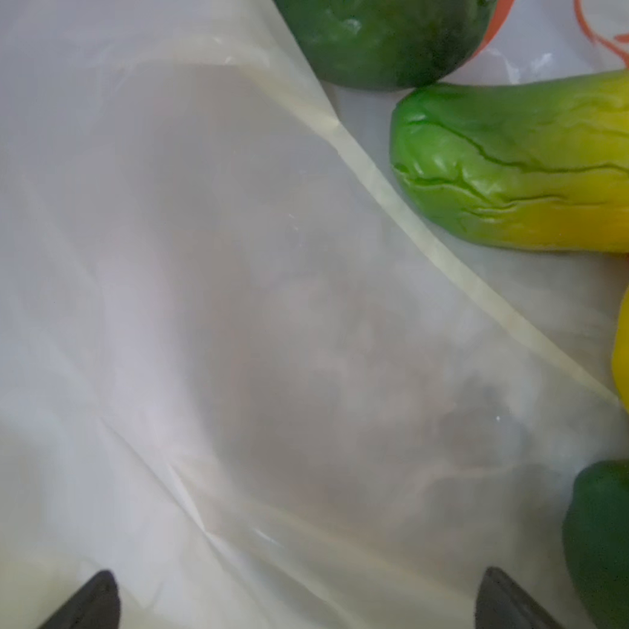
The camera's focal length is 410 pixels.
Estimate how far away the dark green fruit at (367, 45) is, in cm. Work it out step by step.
Actual size ≈ 6.4 cm
Edges: (299, 45), (479, 45)
Apparent size = 479 − 299 = 180 px
Depth = focal length × actual size / apparent size = 410 × 6.4 / 180 = 14.6 cm
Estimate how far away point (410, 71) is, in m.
0.146
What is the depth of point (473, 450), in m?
0.158
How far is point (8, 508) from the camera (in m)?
0.174
